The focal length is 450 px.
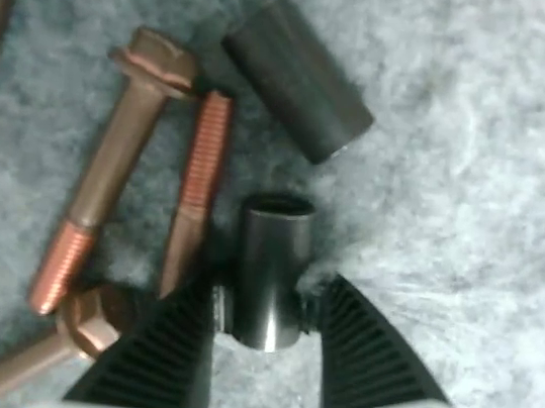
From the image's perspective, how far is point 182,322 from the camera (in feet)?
0.32

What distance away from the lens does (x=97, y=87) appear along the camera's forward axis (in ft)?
0.37

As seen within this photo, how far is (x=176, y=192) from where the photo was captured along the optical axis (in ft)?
0.39

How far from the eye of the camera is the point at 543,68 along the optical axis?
0.11 m

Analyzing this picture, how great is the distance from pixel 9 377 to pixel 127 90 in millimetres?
83

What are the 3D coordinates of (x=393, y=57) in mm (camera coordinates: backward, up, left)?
(-107, 35, -29)

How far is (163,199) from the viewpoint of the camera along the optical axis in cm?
11.9

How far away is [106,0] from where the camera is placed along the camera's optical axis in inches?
4.20

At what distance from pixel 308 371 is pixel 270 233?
5.1cm

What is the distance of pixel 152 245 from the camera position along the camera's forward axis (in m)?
0.12

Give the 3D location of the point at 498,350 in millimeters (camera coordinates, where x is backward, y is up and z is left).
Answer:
(-127, -41, -63)

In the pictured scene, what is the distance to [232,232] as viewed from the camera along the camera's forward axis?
0.400 feet

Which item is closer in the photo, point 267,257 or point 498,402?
point 267,257

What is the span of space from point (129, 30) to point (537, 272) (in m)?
0.12

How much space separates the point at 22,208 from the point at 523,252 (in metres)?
0.13

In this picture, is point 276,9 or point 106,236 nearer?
point 276,9

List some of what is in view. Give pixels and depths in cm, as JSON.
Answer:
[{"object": "dark sleeve", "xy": [273, 238], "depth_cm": 10.3}]
